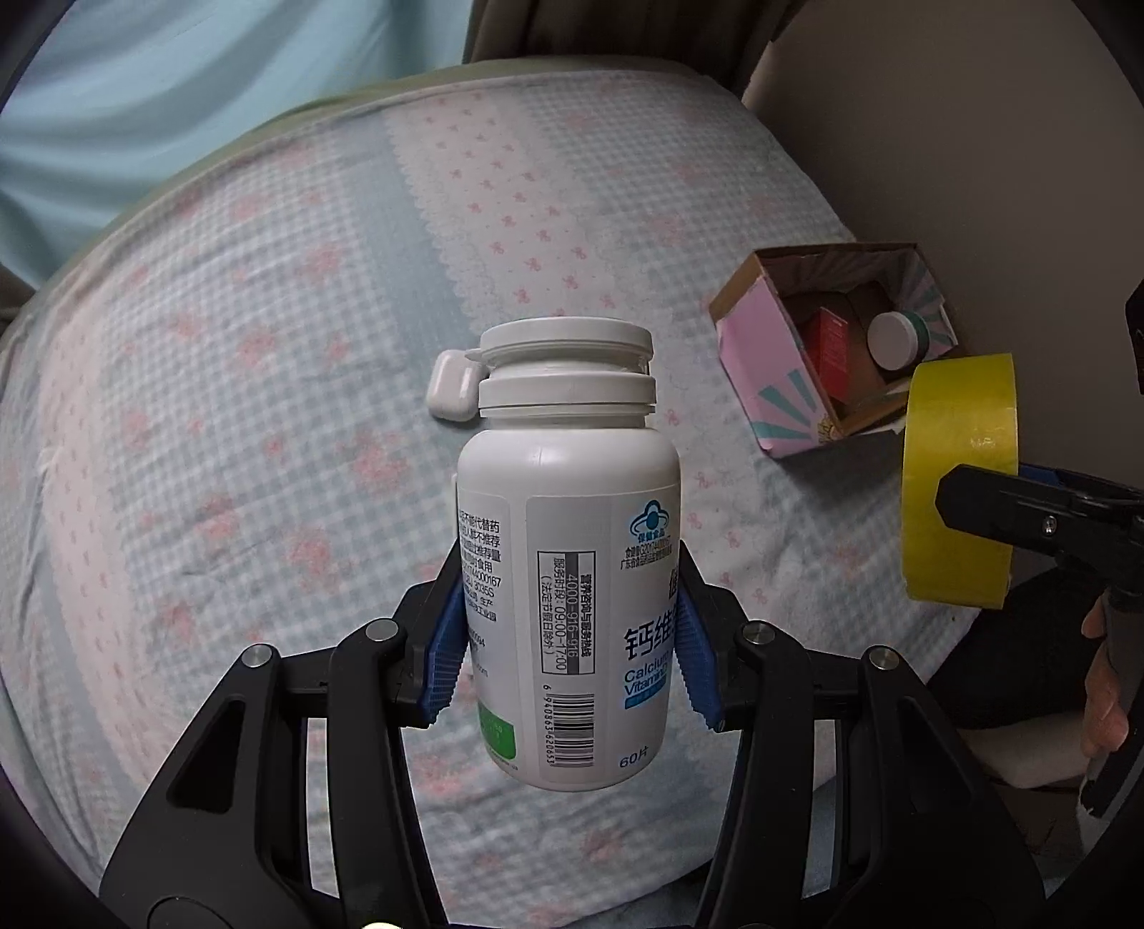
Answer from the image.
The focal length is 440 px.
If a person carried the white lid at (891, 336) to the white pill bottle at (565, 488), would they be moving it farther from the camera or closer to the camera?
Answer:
Closer
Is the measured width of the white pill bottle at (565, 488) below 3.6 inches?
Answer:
Yes
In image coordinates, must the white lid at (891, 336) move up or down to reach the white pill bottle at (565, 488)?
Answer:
Down
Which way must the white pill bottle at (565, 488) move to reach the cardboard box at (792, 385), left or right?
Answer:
Right
